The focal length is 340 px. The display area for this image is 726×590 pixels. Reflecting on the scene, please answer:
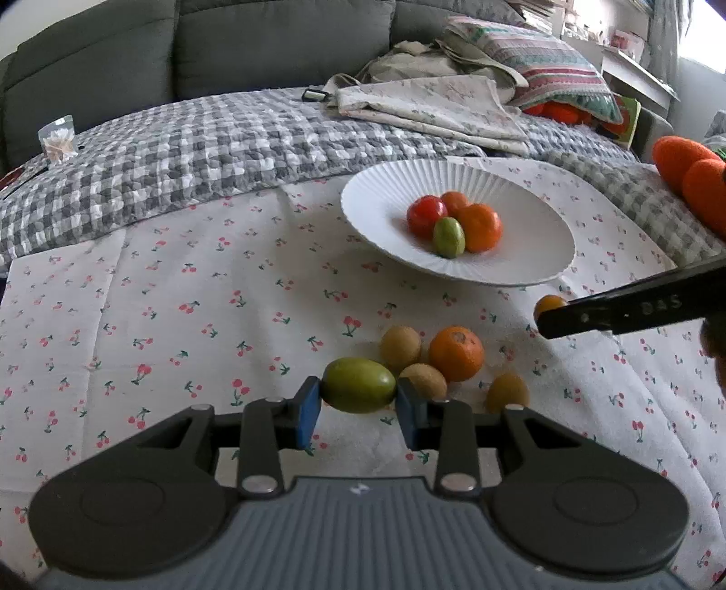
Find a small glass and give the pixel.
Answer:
[56, 138]

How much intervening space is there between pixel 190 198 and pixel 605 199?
51.8 centimetres

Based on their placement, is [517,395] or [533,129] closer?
[517,395]

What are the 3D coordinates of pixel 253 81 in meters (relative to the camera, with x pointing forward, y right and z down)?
(0.656, -0.253, -0.535)

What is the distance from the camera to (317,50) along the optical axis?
2.141 ft

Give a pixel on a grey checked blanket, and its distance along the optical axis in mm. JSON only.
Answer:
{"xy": [204, 149], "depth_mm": 337}

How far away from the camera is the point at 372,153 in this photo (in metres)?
0.384

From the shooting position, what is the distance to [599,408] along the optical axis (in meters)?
0.174

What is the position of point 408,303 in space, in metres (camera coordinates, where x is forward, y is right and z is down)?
(0.243, 0.036, -0.001)

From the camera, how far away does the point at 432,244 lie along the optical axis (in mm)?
281

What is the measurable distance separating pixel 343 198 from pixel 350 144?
6.27 inches

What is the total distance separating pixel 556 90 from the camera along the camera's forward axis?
488 mm

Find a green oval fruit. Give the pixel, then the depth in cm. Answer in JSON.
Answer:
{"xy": [361, 383], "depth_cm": 13.4}

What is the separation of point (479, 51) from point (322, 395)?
0.773m

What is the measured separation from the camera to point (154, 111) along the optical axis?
55.1 centimetres

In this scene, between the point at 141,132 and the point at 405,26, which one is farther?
the point at 405,26

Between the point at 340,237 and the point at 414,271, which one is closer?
the point at 414,271

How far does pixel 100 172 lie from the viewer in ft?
0.978

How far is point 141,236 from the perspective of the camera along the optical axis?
0.302 meters

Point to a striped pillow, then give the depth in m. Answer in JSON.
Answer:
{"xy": [557, 68], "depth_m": 0.490}

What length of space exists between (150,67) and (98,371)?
2.642 ft
